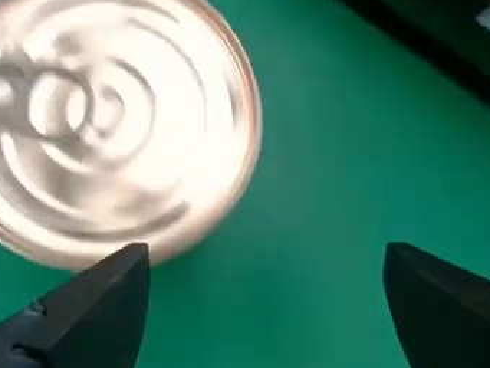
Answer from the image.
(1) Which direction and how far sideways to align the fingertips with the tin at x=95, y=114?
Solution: left: 49 millimetres
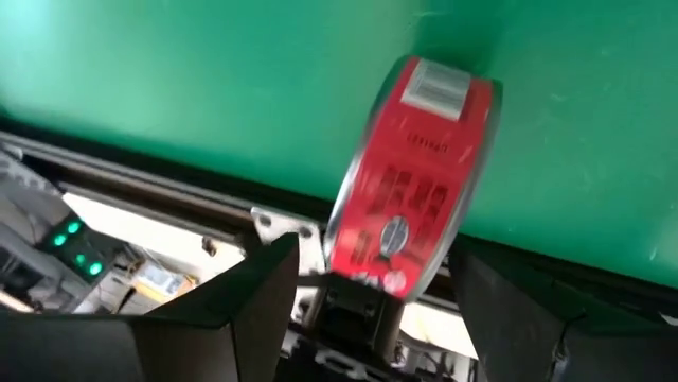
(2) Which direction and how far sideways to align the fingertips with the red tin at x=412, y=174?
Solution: right: 9 millimetres
